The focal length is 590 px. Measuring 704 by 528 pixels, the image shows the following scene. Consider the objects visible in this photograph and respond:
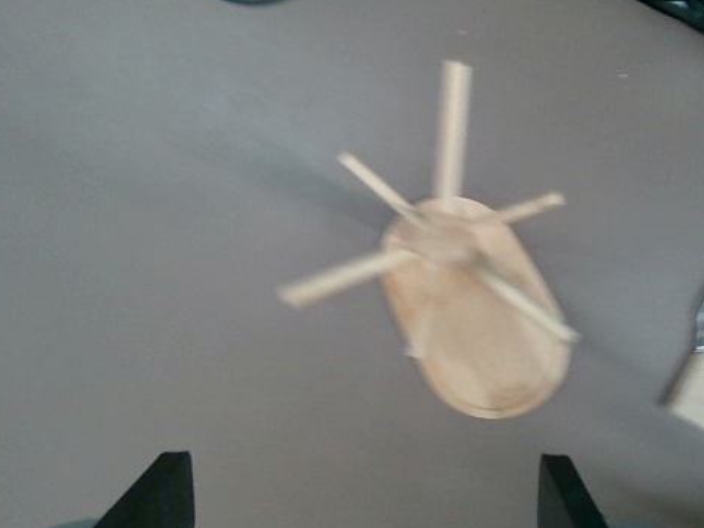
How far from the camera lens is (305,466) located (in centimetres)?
57.8

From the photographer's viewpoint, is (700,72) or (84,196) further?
(84,196)

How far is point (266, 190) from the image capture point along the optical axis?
57.3cm

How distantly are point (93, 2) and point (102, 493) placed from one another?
48.1cm

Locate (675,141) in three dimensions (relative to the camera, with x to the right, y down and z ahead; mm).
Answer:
(303, -115, 525)

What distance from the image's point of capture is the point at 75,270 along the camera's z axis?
1.959 ft

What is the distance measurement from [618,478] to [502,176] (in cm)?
31.1

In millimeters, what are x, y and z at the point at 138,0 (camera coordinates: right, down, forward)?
(-203, -253, 580)

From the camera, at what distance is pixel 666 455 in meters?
0.537

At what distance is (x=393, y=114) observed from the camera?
55.6 cm

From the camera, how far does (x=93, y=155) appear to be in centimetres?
59.1

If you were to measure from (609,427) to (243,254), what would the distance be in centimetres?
38.9

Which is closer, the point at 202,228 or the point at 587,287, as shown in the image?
the point at 587,287

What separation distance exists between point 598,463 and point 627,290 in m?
0.169

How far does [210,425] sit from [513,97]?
1.411ft

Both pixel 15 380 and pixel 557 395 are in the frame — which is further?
pixel 15 380

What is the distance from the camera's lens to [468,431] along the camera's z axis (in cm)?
55.9

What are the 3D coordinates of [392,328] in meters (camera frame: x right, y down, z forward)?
(0.039, 0.062, 0.564)

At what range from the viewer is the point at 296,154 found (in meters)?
0.568

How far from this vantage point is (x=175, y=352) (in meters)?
0.589

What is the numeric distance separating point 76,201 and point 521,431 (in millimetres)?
485
